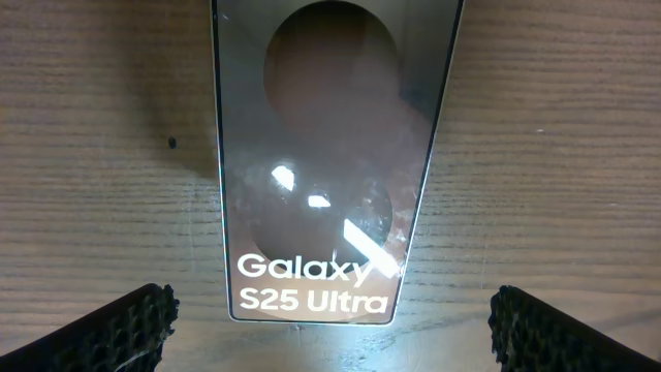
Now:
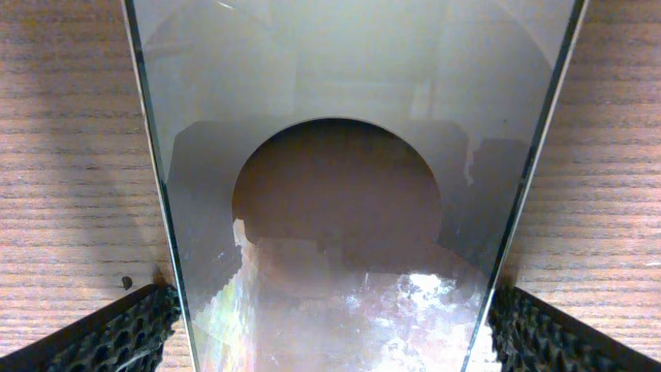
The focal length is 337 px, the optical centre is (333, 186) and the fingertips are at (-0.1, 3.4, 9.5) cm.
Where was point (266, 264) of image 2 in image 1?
[284, 113]
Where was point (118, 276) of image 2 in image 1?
[165, 137]
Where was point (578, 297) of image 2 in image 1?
[494, 157]
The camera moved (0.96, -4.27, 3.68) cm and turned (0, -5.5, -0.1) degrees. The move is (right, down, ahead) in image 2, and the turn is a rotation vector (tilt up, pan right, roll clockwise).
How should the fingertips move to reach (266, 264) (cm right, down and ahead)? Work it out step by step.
Same point in image 1: (284, 113)
Lens distortion: small
Corrected for the turn = (284, 113) rotated by (0, 5.5, 0.1) degrees = (317, 114)
Shift in y = 114 − 264 = -150 px
Pixels from centre = 114 − 186 = -72 px
Depth = (focal length × move down − pixels from centre × move ahead) / shift = (337 × (-4.27) − (-72) × 3.68) / (-150) = (-1438.99 − (-264.96)) / (-150) = -1174.03 / (-150) = 7.8 cm
Right of the camera = (x − centre x) × depth / focal length = (266 − 333) × 7.8 / 337 = -1.6 cm
Down from the camera = (y − centre y) × depth / focal length = (264 − 186) × 7.8 / 337 = 1.8 cm
From the fingertips = (right, down, depth) − fingertips = (-1.6, 1.8, 7.8) − (-0.1, 3.4, 9.5) = (-1.5, -1.6, -1.7) cm
Between the fingers? no
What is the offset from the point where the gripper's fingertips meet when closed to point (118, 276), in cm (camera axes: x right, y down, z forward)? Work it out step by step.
Same point in image 1: (165, 137)
Lens distortion: small
Corrected for the turn = (165, 137) rotated by (0, 5.5, 0.1) degrees = (204, 139)
Shift in y = 139 − 276 = -137 px
Pixels from centre = 139 − 186 = -47 px
Depth = (focal length × move down − pixels from centre × move ahead) / shift = (337 × (-4.27) − (-47) × 3.68) / (-137) = (-1438.99 − (-172.96)) / (-137) = -1266.03 / (-137) = 9.2 cm
Right of the camera = (x − centre x) × depth / focal length = (118 − 333) × 9.2 / 337 = -5.9 cm
Down from the camera = (y − centre y) × depth / focal length = (276 − 186) × 9.2 / 337 = 2.5 cm
From the fingertips = (right, down, depth) − fingertips = (-5.9, 2.5, 9.2) − (-0.1, 3.4, 9.5) = (-5.8, -0.9, -0.3) cm
Between the fingers? no
